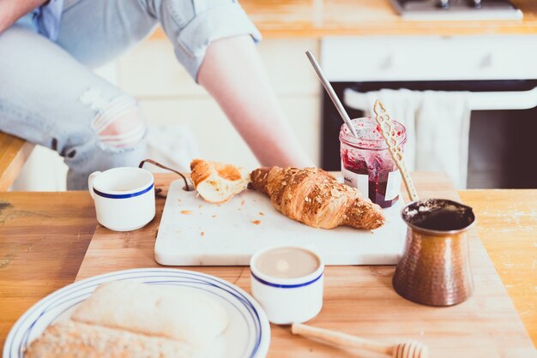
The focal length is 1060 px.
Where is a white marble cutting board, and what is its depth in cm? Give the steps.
Location: (262, 230)
Opposite edges: (159, 227), (403, 242)
Span in the image = √((403 - 159)² + (242 - 227)²) = 244 px
Physical span ≈ 25.2 cm
Distance = focal length × physical span / span in the image = 1060 × 25.2 / 244 = 109.5 cm
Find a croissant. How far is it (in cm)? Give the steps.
Location: (316, 199)
Opposite edges: (250, 175), (383, 221)
Span in the image = √((383 - 250)² + (221 - 175)²) = 141 px
Physical span ≈ 14.8 cm
Distance = focal length × physical span / span in the image = 1060 × 14.8 / 141 = 111.3 cm
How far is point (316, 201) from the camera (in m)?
1.092
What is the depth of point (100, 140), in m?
1.323
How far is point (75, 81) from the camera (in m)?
1.301
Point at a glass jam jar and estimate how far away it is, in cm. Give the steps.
Location: (371, 161)
Opposite edges: (358, 118), (385, 206)
Span in the image = √((385 - 358)² + (206 - 118)²) = 92 px
Physical span ≈ 10.0 cm
Distance = focal length × physical span / span in the image = 1060 × 10.0 / 92 = 115.2 cm
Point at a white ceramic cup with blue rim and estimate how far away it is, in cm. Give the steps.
Location: (287, 289)
Opposite edges: (250, 267), (320, 308)
Span in the image = √((320 - 250)² + (308 - 267)²) = 81 px
Physical span ≈ 7.4 cm
Distance = focal length × physical span / span in the image = 1060 × 7.4 / 81 = 96.8 cm
